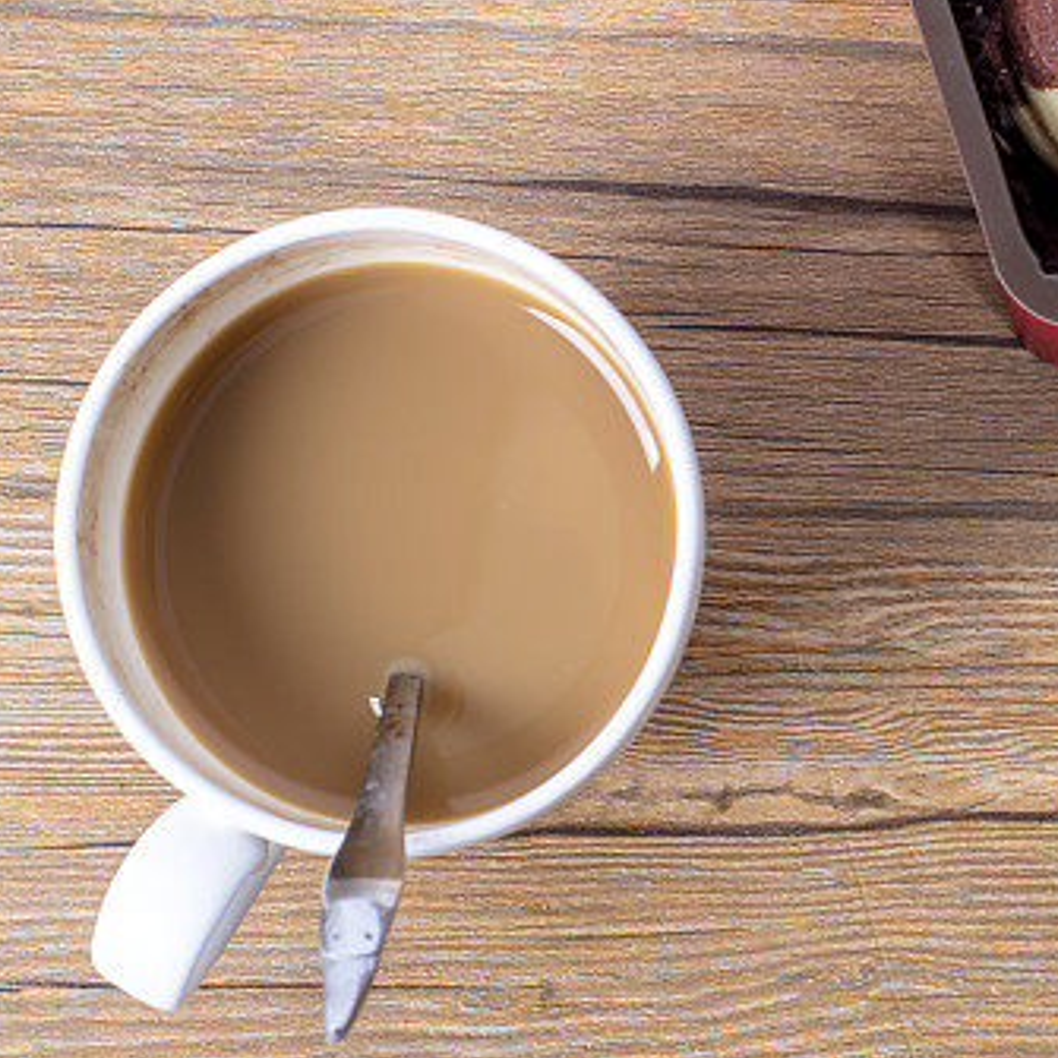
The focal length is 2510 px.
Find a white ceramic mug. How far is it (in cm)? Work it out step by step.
Position in the image: (102, 626)
Edges: (121, 986), (456, 222)
Size in pixels = √((456 − 121)² + (986 − 222)²) = 834 px
True size ≈ 10.8 cm
Depth = focal length × true size / size in pixels = 2510 × 10.8 / 834 = 32.5 cm
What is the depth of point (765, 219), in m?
0.39
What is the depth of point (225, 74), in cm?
39.2
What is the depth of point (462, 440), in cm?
34.0
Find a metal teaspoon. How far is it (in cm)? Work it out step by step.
Position in the image: (367, 860)
Edges: (333, 1040), (408, 671)
Size in pixels = √((408 − 333)² + (1040 − 671)²) = 377 px
True size ≈ 4.6 cm
Depth = focal length × true size / size in pixels = 2510 × 4.6 / 377 = 30.6 cm
